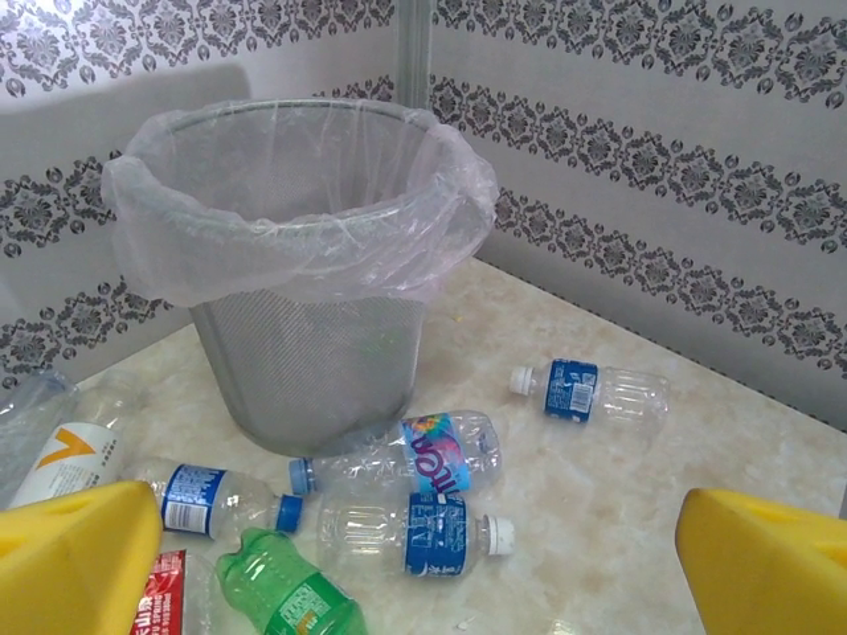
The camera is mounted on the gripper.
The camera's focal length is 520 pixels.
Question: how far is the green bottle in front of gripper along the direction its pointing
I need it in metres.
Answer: 0.187 m

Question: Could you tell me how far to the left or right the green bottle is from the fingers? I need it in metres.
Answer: 0.109 m left

